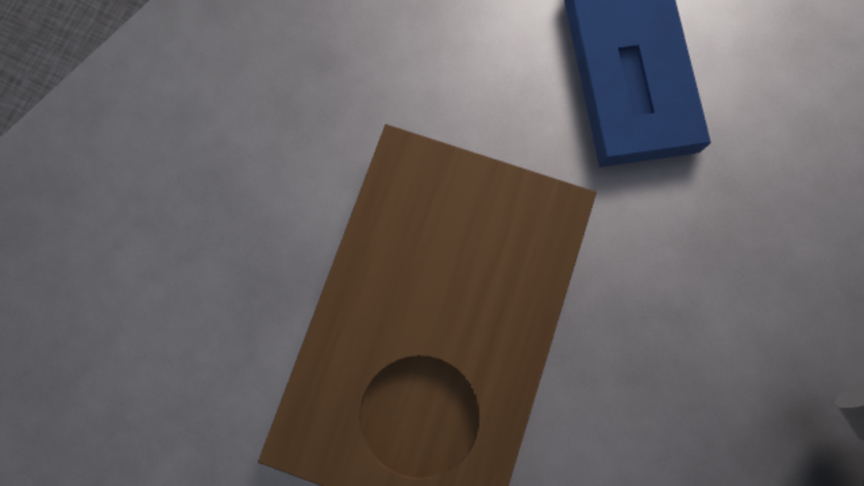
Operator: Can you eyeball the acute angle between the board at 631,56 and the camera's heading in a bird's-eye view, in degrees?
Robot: 8°
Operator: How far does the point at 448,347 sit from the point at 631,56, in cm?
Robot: 15 centimeters
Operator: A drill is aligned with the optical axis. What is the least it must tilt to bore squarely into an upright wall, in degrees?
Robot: 78°
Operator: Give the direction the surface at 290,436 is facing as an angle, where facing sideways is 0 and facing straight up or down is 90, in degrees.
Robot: 90°
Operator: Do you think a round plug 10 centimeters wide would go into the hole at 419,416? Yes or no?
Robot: no
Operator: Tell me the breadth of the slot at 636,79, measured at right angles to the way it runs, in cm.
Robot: 1 centimeter
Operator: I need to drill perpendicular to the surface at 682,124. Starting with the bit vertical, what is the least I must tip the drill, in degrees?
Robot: 0°
